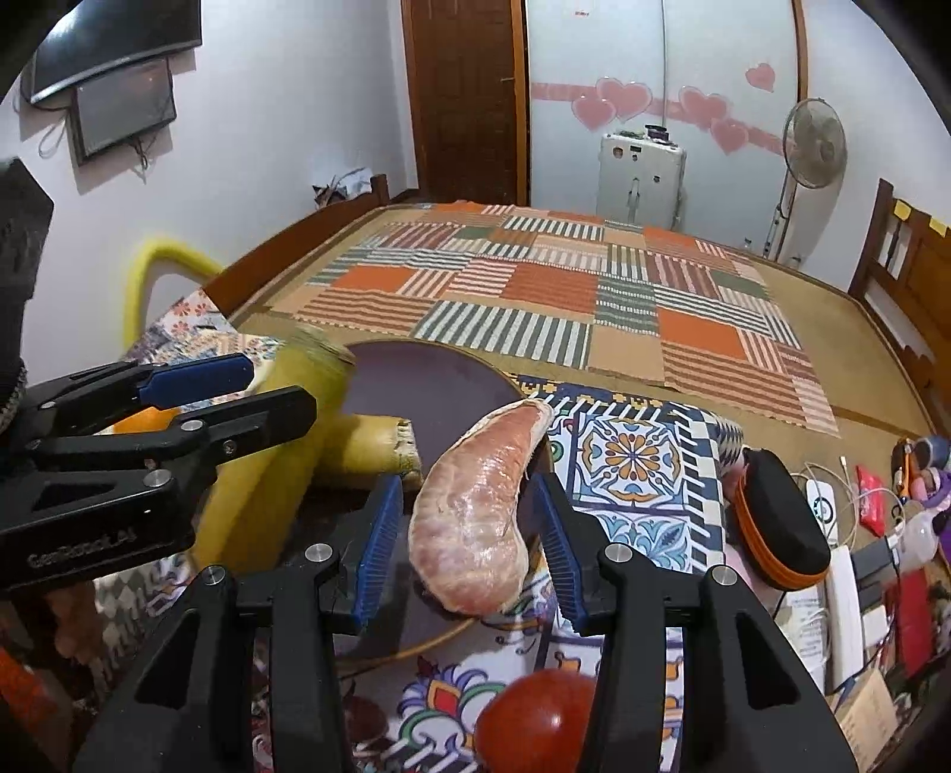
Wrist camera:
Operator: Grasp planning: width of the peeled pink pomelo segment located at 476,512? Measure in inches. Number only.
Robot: 1.5
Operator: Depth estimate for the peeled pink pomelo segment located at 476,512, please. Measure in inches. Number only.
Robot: 5.2
